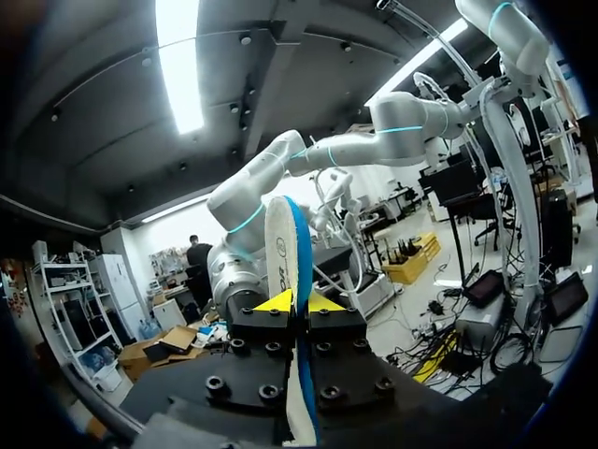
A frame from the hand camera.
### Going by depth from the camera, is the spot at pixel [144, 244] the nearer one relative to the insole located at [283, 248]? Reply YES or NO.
NO

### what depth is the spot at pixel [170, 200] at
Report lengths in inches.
149.6 in

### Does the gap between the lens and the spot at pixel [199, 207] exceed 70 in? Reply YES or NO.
YES

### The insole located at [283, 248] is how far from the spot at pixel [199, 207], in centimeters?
486.7 cm

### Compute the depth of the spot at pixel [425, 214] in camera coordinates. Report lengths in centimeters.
452.2 cm

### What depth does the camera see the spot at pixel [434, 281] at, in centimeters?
161.9 cm

